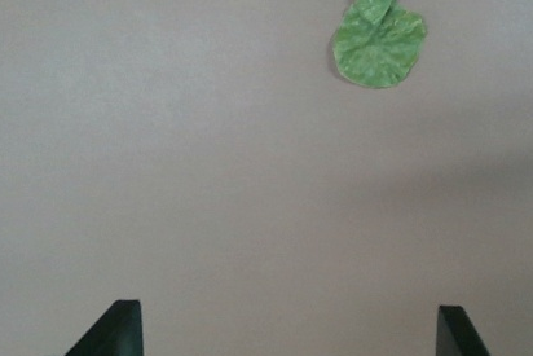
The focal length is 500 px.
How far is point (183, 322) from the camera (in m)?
0.655
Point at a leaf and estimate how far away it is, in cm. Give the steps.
Location: (377, 47)
Edges: (348, 10), (419, 46)
Apparent size = √((419 − 348)² + (46 − 10)²) = 80 px
Real size ≈ 10.0 cm
Distance = focal length × real size ÷ apparent size = 500 × 10.0 ÷ 80 = 62.5 cm
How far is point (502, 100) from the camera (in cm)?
63.9
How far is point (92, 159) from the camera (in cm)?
63.5
